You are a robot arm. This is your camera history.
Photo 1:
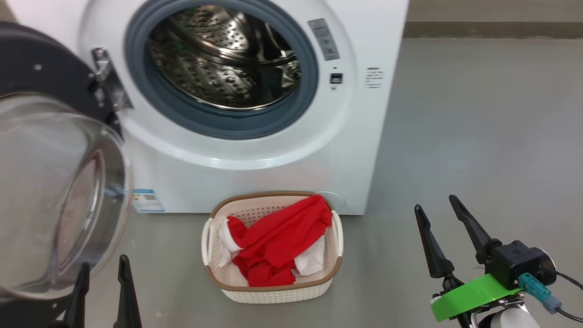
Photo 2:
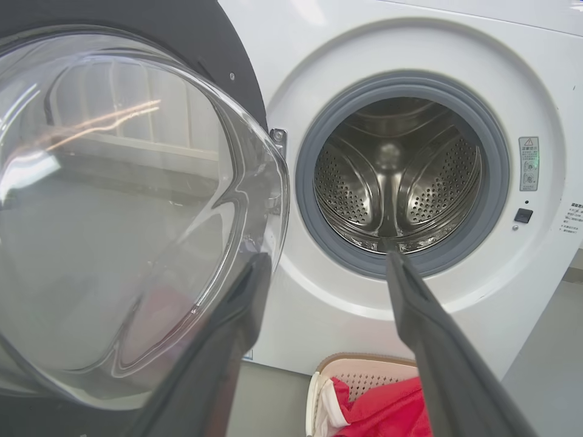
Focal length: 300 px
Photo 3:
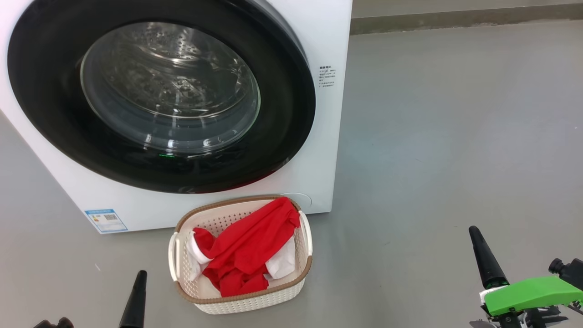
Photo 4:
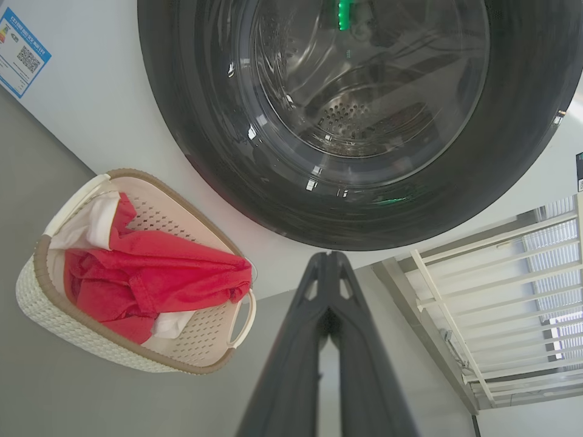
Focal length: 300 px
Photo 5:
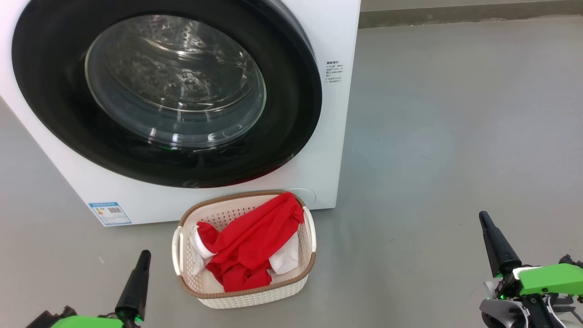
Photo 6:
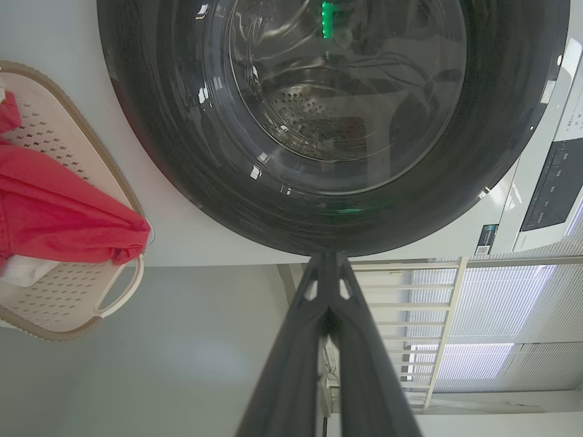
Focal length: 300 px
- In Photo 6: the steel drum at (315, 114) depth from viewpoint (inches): 15.5
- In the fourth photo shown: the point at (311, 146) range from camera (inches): 17.4
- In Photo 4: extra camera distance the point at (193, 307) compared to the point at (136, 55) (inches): 3.2
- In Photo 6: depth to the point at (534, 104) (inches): 10.8
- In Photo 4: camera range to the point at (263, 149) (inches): 16.6
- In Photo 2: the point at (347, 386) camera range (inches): 21.1
